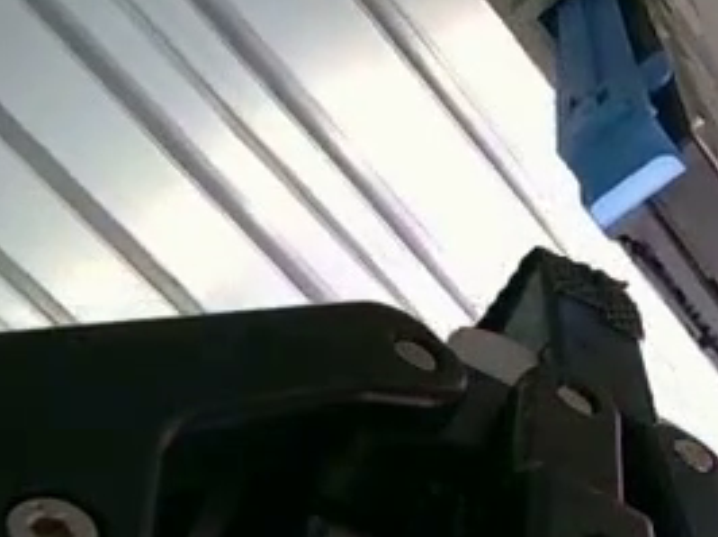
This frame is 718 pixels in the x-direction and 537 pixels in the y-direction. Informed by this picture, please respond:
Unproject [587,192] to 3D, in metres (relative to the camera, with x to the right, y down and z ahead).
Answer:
(0.036, -0.012, 0.168)

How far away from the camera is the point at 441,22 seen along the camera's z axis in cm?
32.4

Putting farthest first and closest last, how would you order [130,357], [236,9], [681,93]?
[236,9] > [681,93] > [130,357]

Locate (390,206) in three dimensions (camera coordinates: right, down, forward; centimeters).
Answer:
(1.1, -2.0, 35.3)

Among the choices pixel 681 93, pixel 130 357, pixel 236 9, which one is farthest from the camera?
pixel 236 9

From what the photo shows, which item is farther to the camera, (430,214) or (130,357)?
(430,214)

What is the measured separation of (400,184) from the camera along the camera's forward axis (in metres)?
0.349

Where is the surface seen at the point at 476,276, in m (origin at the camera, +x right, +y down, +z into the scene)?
(0.040, 0.003, 0.360)

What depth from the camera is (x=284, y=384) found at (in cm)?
9.8

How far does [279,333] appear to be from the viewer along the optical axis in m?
0.105

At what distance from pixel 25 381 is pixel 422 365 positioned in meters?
0.040

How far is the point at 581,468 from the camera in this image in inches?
4.15

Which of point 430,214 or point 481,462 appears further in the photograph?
point 430,214

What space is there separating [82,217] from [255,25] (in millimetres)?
90

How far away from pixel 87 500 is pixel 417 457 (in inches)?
1.54

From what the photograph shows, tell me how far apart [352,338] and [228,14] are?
0.241 m

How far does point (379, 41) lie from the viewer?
1.082 feet

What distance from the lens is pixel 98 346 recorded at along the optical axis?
0.304ft

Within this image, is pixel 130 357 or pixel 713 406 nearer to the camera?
pixel 130 357

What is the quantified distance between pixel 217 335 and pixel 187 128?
25.9 cm

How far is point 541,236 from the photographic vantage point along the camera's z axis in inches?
13.77

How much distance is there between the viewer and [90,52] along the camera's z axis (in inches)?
13.58
